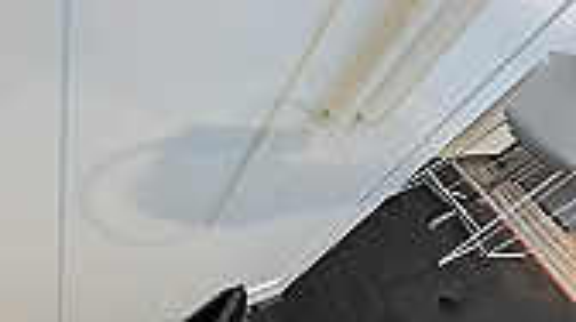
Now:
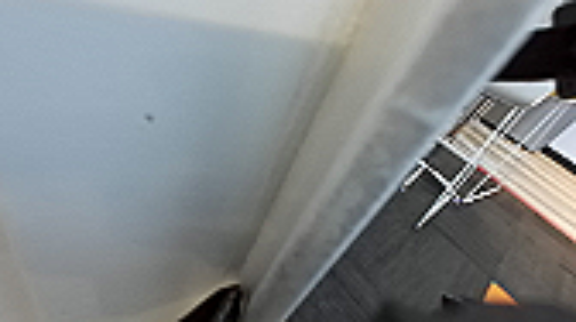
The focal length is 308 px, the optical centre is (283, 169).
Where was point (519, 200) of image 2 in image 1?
[545, 271]
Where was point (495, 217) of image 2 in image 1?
[516, 279]
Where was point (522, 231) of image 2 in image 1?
[542, 300]
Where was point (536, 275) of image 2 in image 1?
out of view
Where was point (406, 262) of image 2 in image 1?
[421, 292]
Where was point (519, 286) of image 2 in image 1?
out of view
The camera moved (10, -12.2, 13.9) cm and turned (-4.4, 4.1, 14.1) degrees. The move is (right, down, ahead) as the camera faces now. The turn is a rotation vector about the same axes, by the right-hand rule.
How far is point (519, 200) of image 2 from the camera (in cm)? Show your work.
Match in image 1: (545, 271)
Lens distortion: small
Without the rotation = (545, 271) rotated by (4.4, -4.1, -14.1) degrees = (519, 182)
Shift in y = 182 - 200 = -18 px
Pixels from centre = 182 - 169 = 13 px
Depth = (focal length * move down - pixels from centre * move ahead) / shift = (308 * (-12.2) - 13 * 13.9) / (-18) = (-3757.6 - 180.7) / (-18) = -3938.3 / (-18) = 218.8 cm
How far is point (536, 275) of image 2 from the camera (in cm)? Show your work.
Match in image 1: out of view, so can't triangulate
Depth by eye: about 165.7 cm
